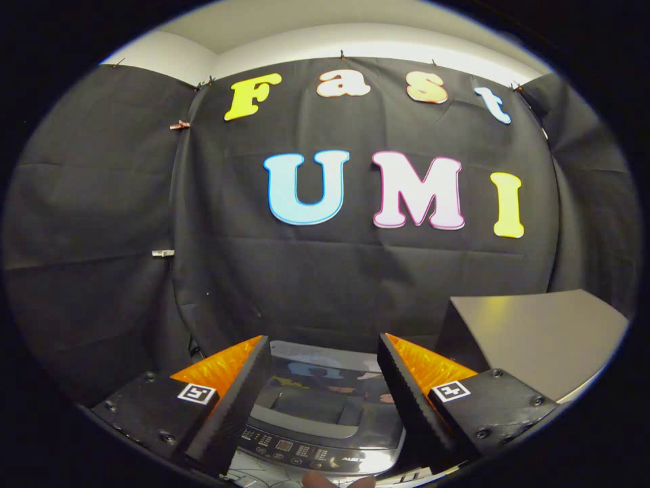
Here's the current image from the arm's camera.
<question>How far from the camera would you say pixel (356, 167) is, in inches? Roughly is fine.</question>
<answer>Roughly 31 in.</answer>
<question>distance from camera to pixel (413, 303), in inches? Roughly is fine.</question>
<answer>Roughly 31 in.</answer>
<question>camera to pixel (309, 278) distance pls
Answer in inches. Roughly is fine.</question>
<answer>Roughly 33 in.</answer>
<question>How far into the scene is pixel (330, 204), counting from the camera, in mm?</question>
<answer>Roughly 807 mm.</answer>
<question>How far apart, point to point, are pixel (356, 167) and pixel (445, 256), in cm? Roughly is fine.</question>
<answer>Roughly 51 cm.</answer>
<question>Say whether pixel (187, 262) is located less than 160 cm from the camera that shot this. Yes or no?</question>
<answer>Yes.</answer>
